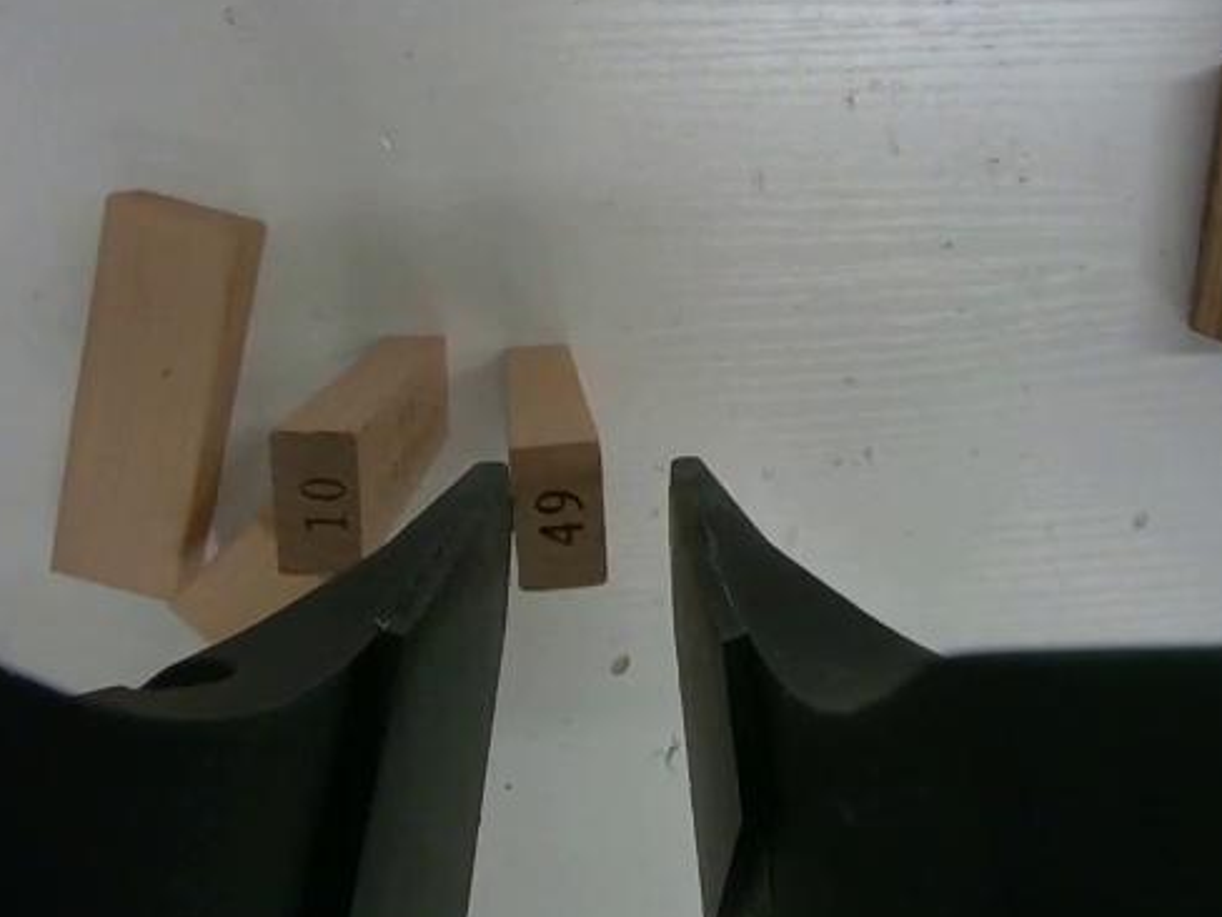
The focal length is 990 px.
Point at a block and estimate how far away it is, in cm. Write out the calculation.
Location: (176, 264)
Edge pixels: (120, 588), (188, 203)
Span in pixels = √((188 - 120)² + (588 - 203)²) = 391 px
Physical span ≈ 9.0 cm
Depth = focal length × physical span / span in pixels = 990 × 9.0 / 391 = 22.8 cm
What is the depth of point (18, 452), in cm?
23.4
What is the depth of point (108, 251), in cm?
20.9
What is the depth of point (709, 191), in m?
0.219
